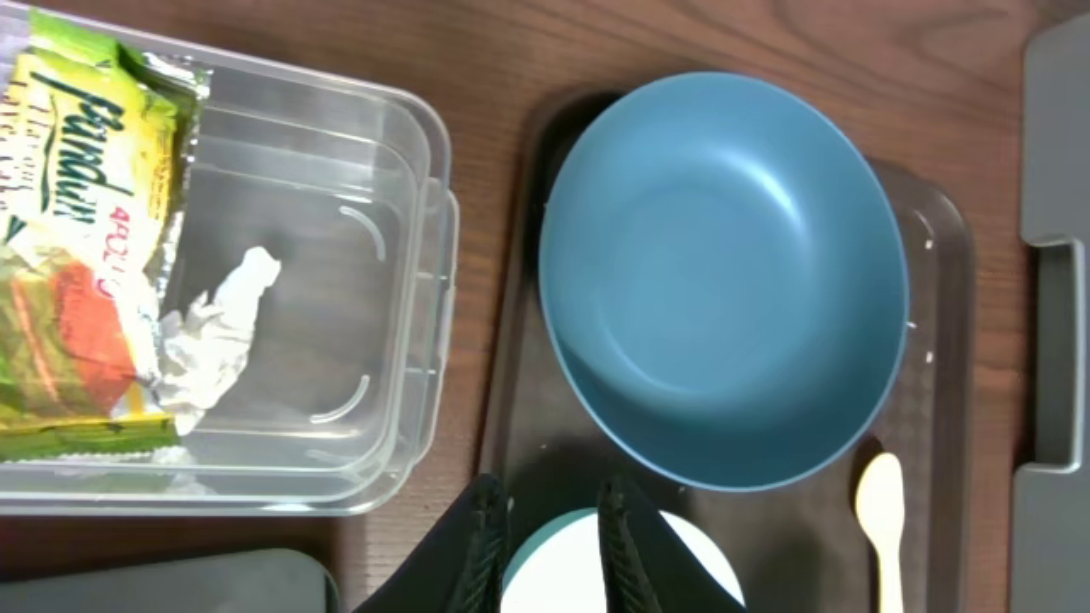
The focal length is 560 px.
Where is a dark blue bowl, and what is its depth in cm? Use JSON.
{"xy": [724, 271], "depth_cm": 31.9}
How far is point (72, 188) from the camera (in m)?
0.166
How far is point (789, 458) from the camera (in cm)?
27.4
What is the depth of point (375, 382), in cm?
26.3
